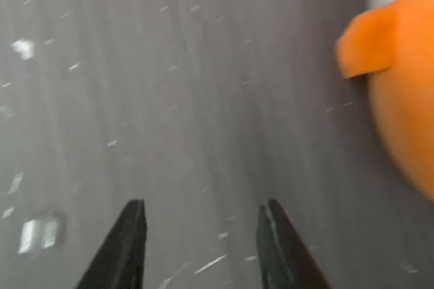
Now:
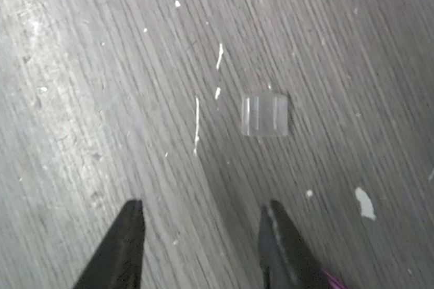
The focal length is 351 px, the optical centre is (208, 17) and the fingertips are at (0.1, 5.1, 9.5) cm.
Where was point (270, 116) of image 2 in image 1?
[41, 237]
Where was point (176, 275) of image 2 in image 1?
out of view
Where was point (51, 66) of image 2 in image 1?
out of view
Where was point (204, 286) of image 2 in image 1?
out of view
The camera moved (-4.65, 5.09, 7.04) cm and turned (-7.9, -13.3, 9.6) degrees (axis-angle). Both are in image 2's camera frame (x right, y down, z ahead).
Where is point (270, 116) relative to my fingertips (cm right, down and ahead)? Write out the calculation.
Match in image 1: (41, 237)
Lens distortion: small
Corrected for the turn = (41, 237) rotated by (7.9, 13.3, -9.6) degrees = (169, 178)
Parallax in x = 169 - 270 = -101 px
Pixels from centre = 169 - 208 = -39 px
Depth = (focal length * move right - pixels from centre * move ahead) / parallax = (351 * (-4.65) - (-39) * 7.04) / (-101) = (-1632.15 - (-274.56)) / (-101) = -1357.59 / (-101) = 13.4 cm
Right of the camera ≈ 2.4 cm
Down from the camera ≈ 3.6 cm
Offset = (right, down, depth) - fingertips = (2.4, 3.6, 13.4) - (0.1, 5.1, 9.5) = (2.3, -1.5, 3.9) cm
Would closing now pinch that exact spot? no
